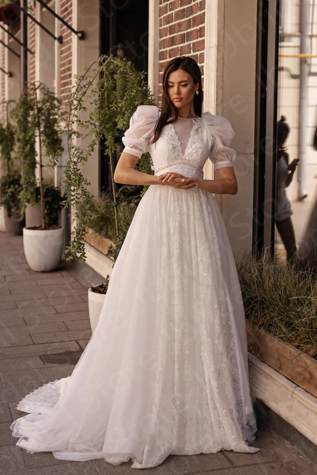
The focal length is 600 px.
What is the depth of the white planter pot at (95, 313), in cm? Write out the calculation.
Edge pixels: (92, 290), (92, 333)
Real size ≈ 31.2 cm
Size in pixels = 333 − 290 = 43 px
Distance from the camera = focal length × real size / size in pixels = 600 × 31.2 / 43 = 435.3 cm
